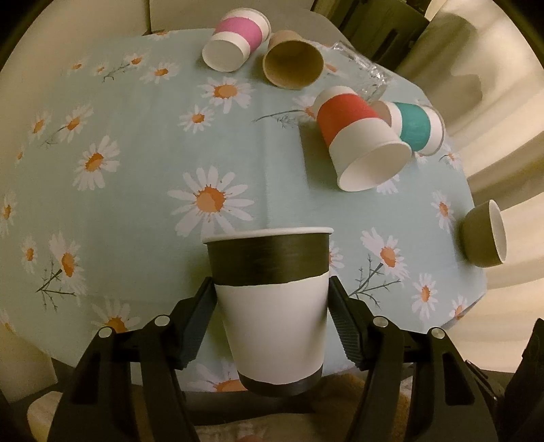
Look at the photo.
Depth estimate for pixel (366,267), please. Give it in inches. 7.0 in.
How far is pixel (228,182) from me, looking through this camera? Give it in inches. 6.6 in.
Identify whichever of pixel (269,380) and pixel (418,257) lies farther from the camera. Pixel (418,257).
